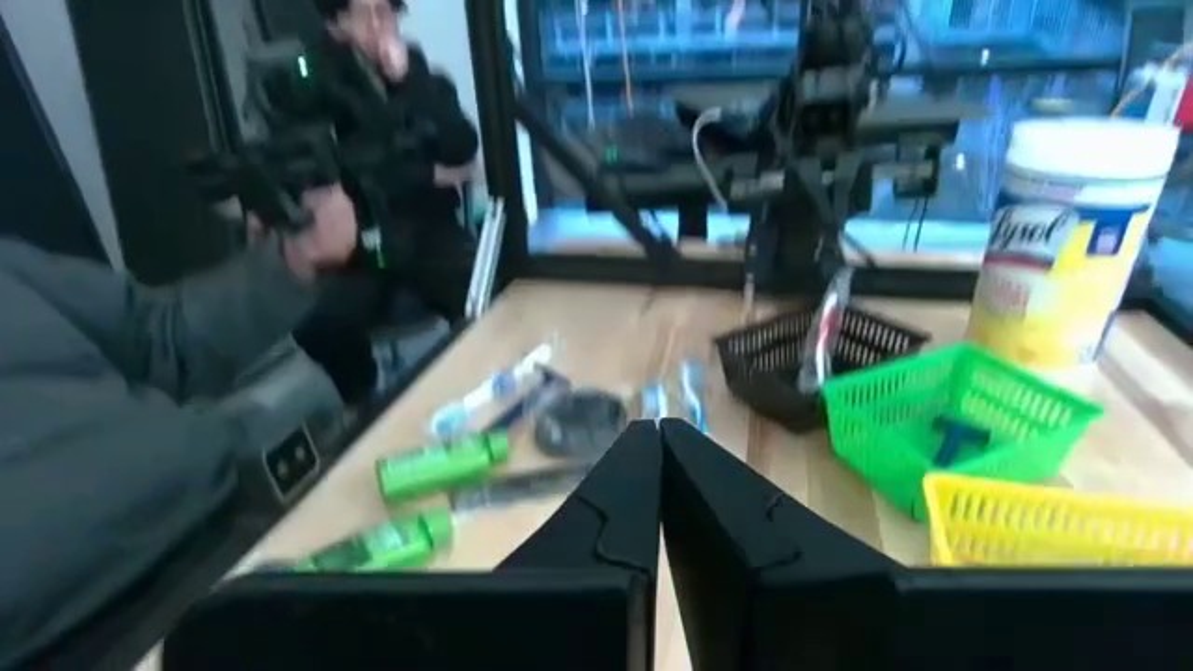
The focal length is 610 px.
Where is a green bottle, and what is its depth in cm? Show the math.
Position in the image: (433, 468)
Edges: (380, 483), (509, 449)
Apparent size = √((509 − 380)² + (483 − 449)²) = 133 px
True size ≈ 9.6 cm
Distance from the camera = focal length × true size ÷ apparent size = 610 × 9.6 ÷ 133 = 44.0 cm
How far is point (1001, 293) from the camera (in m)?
0.53
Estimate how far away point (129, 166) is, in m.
2.13
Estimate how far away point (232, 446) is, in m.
0.74
